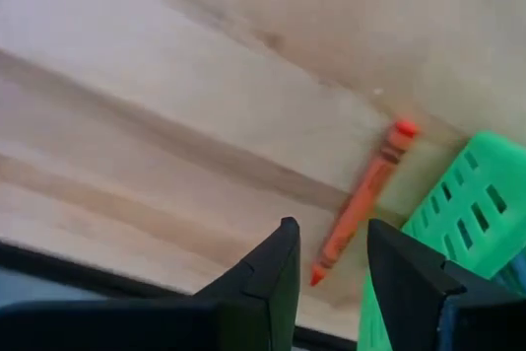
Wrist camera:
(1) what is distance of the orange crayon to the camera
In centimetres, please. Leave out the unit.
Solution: 13.2
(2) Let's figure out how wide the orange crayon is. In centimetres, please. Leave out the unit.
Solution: 1.1
